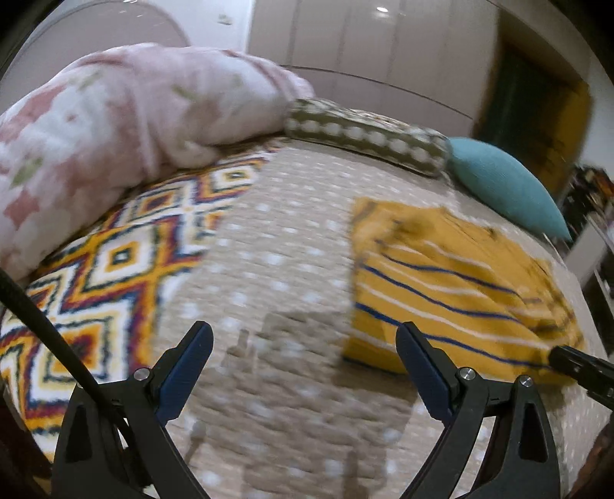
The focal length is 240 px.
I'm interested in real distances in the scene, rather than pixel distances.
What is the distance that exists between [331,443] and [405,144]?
54.1 cm

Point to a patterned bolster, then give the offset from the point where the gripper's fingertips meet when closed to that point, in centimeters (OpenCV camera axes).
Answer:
(365, 134), offset (13.5, -31.2, 34.1)

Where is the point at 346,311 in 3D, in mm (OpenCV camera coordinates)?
(37, 48, 207)

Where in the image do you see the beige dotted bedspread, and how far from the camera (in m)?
(276, 246), 0.253 m

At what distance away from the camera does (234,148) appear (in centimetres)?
48.2

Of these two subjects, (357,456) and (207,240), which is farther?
(207,240)

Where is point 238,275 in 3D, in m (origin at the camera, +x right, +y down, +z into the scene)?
(-0.063, 0.017, 0.216)

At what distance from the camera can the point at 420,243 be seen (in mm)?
255

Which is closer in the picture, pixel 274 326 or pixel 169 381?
pixel 169 381

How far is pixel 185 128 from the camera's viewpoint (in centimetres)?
28.6

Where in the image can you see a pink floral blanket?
(115,127)

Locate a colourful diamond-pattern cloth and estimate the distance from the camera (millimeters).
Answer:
(115, 269), 200 millimeters

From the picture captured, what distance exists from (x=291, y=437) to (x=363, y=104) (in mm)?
2151

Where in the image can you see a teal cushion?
(507,192)

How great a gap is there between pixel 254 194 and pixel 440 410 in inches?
12.80

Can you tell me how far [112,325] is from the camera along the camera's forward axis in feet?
0.511

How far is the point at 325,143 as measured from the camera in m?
0.522

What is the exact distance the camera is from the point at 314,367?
16.5cm

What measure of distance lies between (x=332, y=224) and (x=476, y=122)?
217.9 centimetres

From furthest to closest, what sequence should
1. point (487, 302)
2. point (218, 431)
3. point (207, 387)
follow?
point (487, 302), point (207, 387), point (218, 431)

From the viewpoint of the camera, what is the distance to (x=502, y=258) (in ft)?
0.949

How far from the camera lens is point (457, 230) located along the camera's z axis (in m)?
0.323
